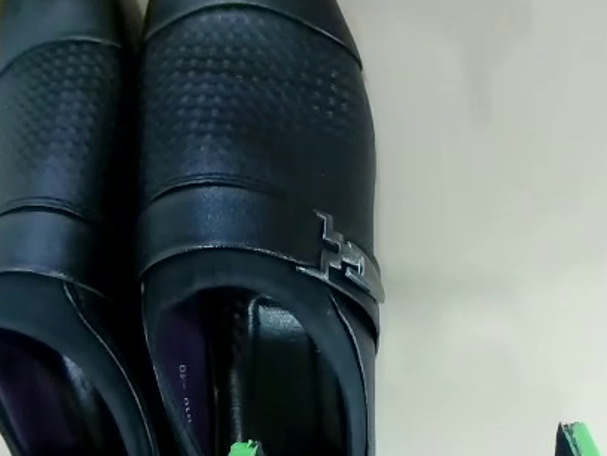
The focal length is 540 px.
| viewer distance to the point at x=5, y=407 | 17.5 cm |
| the point at x=332, y=30 range from camera | 19.5 cm |
| range the point at x=5, y=407 to the point at x=332, y=30 | 18.7 cm |
| camera-nearest of the point at x=467, y=388 and the point at x=42, y=444 | the point at x=42, y=444 |
| sensor-to-point at x=475, y=276 distance | 23.9 cm |
